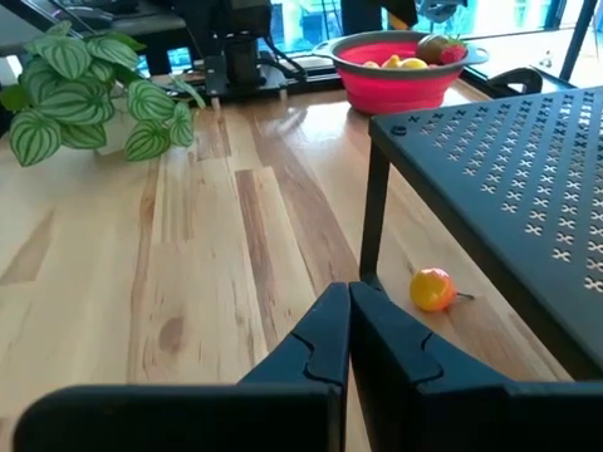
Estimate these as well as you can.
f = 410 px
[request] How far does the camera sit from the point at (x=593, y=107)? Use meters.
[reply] 0.248 meters.
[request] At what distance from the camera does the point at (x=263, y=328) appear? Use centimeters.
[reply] 30.0 centimeters.
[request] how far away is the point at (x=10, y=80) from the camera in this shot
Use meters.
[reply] 0.604 meters.
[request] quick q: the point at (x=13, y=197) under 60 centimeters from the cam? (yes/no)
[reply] Yes.
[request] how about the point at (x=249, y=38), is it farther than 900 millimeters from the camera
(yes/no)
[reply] No.
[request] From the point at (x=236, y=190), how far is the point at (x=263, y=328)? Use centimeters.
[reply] 19.4 centimeters.
